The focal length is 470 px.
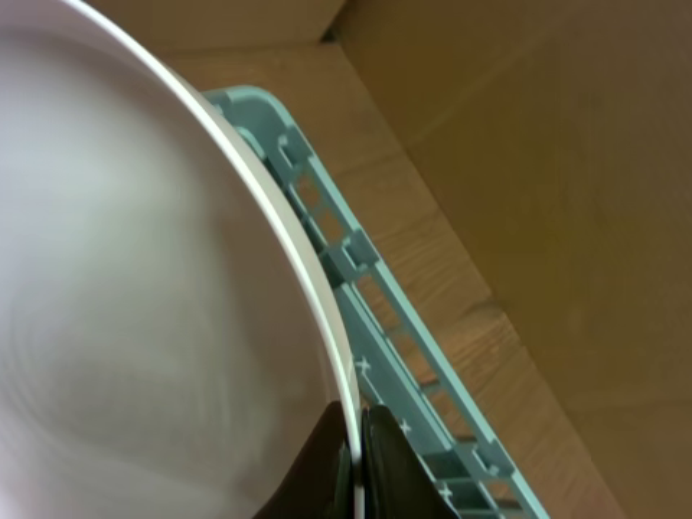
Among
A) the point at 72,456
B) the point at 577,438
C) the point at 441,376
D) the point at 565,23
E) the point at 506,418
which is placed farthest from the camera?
the point at 577,438

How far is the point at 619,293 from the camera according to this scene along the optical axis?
18.30 inches

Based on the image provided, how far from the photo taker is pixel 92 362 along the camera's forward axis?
116mm

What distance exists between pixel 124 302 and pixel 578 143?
1.472 ft

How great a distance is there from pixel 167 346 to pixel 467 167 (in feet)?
1.562

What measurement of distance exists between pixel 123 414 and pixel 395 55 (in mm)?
523

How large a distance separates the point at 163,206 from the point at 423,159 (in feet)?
1.634

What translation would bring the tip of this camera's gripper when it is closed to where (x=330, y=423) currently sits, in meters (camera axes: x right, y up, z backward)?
(-0.004, 0.006, 0.013)

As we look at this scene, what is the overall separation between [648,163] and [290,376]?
1.410 feet

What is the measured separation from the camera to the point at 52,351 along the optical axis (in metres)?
0.116

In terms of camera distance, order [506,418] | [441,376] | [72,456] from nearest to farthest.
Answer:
1. [72,456]
2. [441,376]
3. [506,418]

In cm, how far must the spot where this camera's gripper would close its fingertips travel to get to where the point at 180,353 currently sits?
4.6

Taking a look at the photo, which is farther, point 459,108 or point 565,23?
point 459,108

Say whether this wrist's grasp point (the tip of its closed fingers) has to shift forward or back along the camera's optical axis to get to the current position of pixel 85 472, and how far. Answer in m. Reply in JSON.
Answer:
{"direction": "forward", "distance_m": 0.029}

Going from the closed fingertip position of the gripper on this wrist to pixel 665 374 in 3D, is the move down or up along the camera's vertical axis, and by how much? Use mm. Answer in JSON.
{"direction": "down", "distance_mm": 81}

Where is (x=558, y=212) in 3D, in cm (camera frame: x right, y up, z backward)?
(22.0, 4.8, -47.9)

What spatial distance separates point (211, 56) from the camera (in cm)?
47.3

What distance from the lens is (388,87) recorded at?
56.8 centimetres

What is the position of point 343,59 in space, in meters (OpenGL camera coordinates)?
(-0.002, 0.250, -0.585)

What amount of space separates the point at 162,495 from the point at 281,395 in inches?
1.83

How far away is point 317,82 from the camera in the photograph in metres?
0.544

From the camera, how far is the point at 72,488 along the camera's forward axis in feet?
0.412

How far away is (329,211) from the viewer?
37.4cm

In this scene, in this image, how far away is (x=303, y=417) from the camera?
106 mm

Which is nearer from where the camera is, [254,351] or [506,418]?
[254,351]

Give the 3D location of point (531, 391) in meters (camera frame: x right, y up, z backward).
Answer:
(0.216, -0.154, -0.540)

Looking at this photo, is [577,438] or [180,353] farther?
[577,438]
